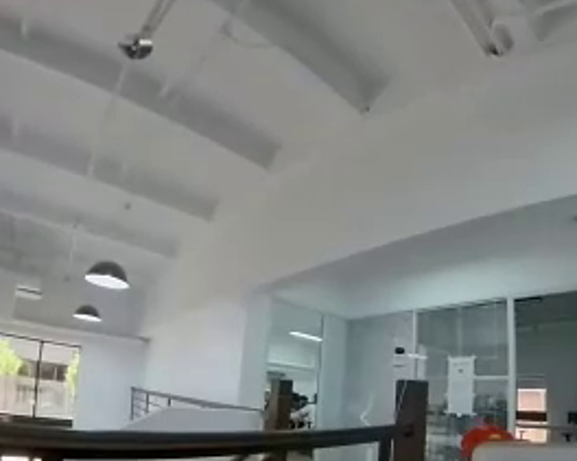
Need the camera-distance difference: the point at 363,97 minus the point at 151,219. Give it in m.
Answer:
roughly -2.47 metres
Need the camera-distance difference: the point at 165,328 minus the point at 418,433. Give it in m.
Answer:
roughly 4.53 metres
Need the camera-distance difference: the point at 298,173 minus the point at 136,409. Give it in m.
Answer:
roughly -2.11 metres
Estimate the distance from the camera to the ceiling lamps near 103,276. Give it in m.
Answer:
roughly 3.99 metres
